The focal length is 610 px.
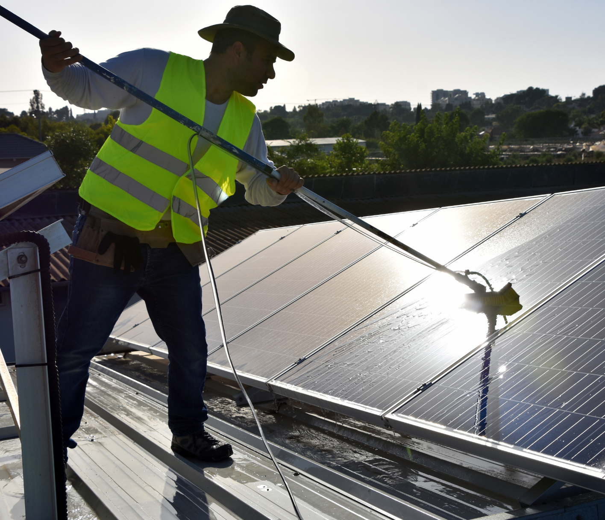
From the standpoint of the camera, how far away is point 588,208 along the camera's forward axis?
3521mm

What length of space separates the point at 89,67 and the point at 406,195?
16711 millimetres

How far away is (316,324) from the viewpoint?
3.72m

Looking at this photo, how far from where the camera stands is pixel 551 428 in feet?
6.58

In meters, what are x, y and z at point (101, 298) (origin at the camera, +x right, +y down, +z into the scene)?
(-0.90, 0.17, 2.74)

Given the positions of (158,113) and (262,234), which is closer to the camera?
(158,113)

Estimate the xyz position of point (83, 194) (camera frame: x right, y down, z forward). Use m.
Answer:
(-1.02, -0.30, 2.83)

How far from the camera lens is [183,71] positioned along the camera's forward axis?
2793 millimetres

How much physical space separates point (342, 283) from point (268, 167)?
5.50 feet

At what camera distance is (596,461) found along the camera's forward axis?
70.2 inches

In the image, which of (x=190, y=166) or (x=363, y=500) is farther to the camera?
(x=190, y=166)

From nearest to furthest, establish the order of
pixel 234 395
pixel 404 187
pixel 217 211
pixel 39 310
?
1. pixel 39 310
2. pixel 234 395
3. pixel 217 211
4. pixel 404 187

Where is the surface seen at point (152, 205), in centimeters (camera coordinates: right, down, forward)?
(-69, -25, 280)

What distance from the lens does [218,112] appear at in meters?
2.93

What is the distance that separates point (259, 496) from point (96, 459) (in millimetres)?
916

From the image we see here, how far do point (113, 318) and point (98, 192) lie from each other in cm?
58

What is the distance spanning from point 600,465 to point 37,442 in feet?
5.46

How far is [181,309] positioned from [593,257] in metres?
2.00

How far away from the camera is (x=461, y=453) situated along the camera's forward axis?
264 cm

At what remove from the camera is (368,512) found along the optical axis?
2.20 metres

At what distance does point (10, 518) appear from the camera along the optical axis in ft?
7.20

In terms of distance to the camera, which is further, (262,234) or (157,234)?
(262,234)

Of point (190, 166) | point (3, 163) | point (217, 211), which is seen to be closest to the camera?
point (190, 166)
